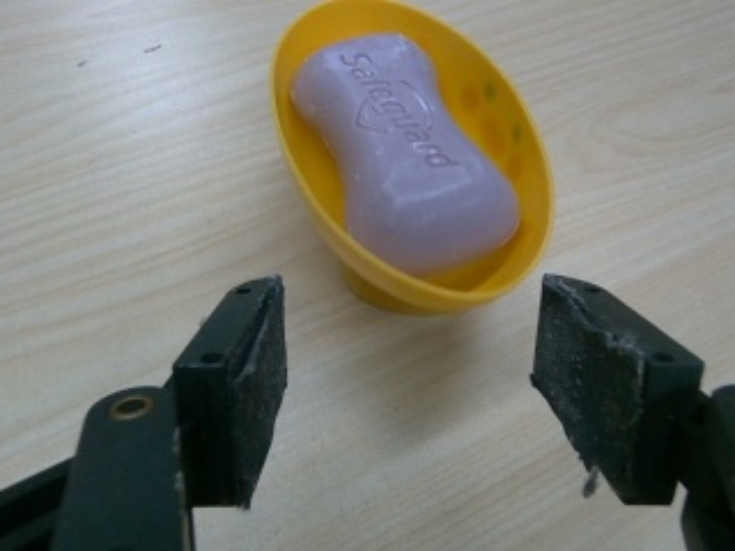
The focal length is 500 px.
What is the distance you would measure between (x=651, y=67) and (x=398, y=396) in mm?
214

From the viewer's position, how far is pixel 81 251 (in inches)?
7.09

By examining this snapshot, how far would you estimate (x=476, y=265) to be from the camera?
5.60 inches

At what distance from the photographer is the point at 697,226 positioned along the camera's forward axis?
0.20 m

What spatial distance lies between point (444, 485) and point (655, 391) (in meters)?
0.09

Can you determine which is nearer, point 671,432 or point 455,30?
point 671,432

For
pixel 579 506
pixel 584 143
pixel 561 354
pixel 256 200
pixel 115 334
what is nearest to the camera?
pixel 561 354

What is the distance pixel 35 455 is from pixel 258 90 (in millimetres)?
165

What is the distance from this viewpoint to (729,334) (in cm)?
17.4

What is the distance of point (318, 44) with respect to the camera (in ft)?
0.58

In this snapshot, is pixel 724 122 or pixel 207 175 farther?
pixel 724 122

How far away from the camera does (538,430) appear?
0.508ft

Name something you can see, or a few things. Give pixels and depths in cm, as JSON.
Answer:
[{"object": "soap", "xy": [403, 157], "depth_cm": 13.9}, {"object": "dish", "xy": [529, 173], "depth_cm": 15.0}]

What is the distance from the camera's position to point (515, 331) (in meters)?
0.17

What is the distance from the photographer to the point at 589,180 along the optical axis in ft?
0.68

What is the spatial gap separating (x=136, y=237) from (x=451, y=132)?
119 millimetres

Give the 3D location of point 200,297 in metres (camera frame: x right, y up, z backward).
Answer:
(-0.057, -0.008, -0.173)

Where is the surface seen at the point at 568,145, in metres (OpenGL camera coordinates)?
(0.088, 0.057, -0.216)
